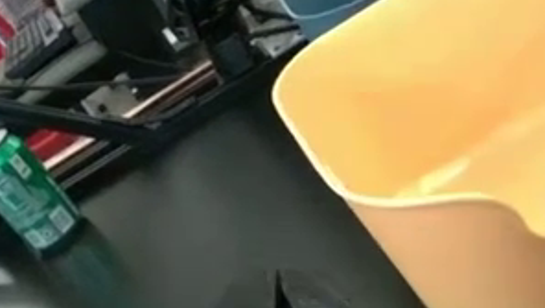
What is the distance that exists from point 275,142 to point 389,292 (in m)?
0.234

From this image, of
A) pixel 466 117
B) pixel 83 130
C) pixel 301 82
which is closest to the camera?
pixel 301 82

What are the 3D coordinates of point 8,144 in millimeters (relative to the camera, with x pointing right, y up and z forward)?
(-251, 9, 550)

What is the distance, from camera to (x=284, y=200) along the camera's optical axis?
1.522ft

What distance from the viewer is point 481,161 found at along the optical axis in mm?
391

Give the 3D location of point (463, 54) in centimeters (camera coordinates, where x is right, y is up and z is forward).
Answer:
(11.3, 5.9, 37.5)

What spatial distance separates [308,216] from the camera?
43.2 cm

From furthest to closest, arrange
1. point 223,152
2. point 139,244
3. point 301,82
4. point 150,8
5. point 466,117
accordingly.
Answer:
point 150,8
point 223,152
point 139,244
point 466,117
point 301,82

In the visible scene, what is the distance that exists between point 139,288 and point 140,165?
0.713 feet

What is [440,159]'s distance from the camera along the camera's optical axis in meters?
0.395

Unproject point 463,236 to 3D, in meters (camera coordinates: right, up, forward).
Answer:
(0.066, -0.029, 0.216)

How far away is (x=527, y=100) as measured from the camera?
39.4cm

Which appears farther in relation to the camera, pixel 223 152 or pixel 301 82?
pixel 223 152

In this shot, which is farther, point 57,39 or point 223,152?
point 57,39

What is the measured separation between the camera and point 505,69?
384mm

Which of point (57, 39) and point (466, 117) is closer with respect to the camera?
point (466, 117)

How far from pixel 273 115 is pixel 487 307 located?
372 millimetres

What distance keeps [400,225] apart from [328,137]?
139mm

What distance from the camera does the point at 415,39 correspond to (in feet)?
1.199

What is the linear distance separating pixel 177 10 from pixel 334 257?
342mm

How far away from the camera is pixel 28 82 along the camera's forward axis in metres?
0.979

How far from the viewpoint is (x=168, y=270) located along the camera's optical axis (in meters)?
0.465

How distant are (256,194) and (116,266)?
13.9 centimetres
